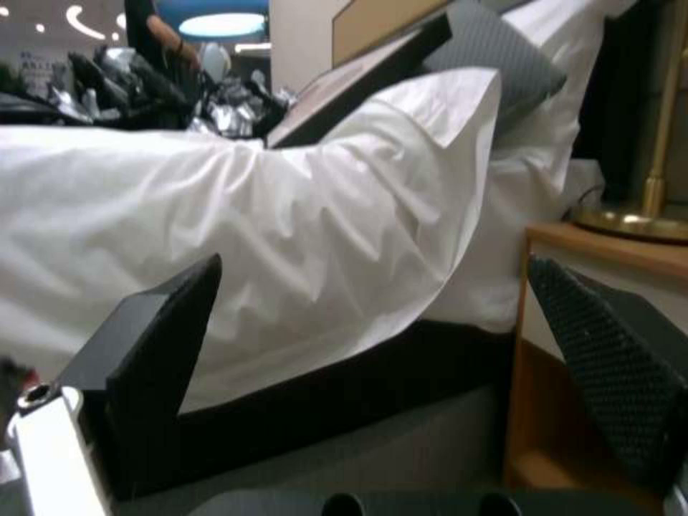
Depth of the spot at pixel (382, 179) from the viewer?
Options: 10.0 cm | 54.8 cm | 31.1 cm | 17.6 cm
31.1 cm

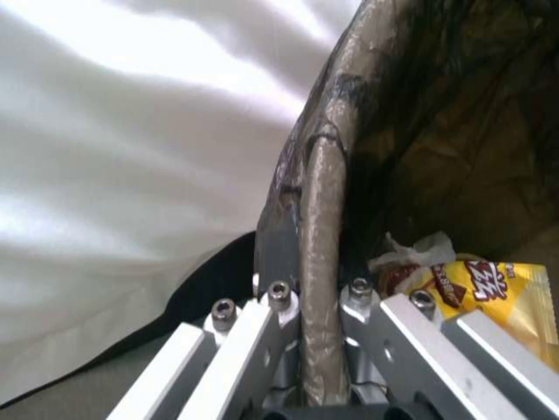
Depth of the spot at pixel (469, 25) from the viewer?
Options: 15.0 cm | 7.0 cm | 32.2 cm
15.0 cm

